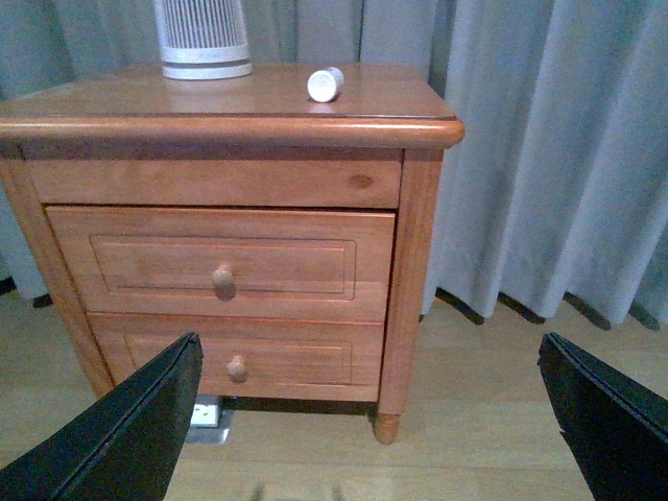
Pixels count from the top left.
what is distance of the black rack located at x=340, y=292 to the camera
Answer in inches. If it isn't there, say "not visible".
not visible
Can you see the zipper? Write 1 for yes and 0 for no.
0
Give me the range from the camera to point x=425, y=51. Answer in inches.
27.6
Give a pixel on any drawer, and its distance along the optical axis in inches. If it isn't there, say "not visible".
x=222, y=263, 18.4 in
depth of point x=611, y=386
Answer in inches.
3.1
